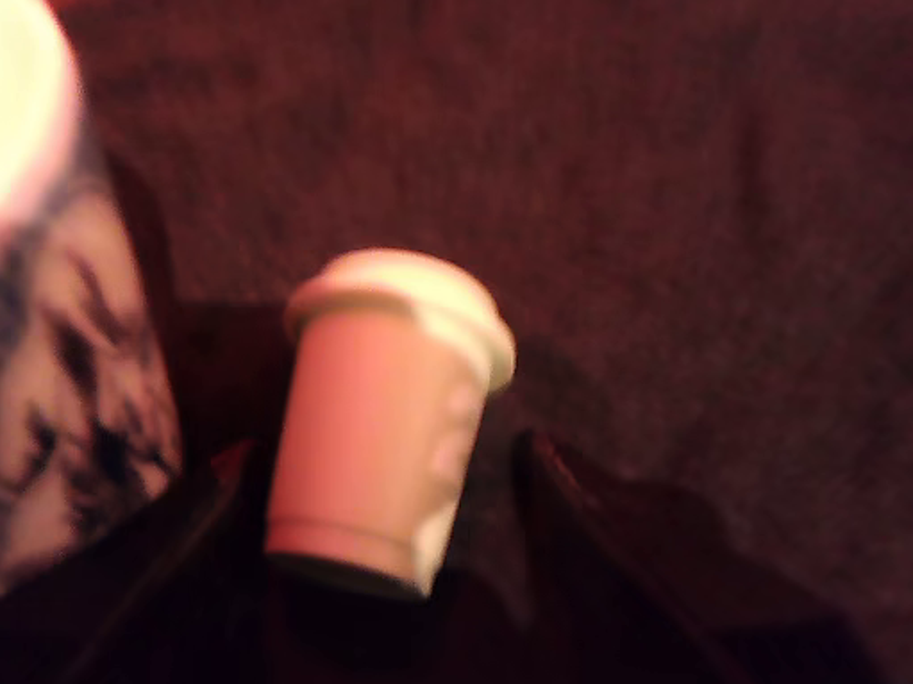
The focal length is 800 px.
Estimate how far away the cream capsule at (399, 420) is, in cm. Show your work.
Physical size ≈ 2.8 cm
Opposite edges: (290, 385), (472, 444)
Size in pixels = √((472 − 290)² + (444 − 385)²) = 191 px
Distance = focal length × physical size ÷ size in pixels = 800 × 2.8 ÷ 191 = 11.7 cm
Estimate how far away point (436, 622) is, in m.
0.12
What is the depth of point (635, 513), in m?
0.10
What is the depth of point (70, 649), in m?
0.07
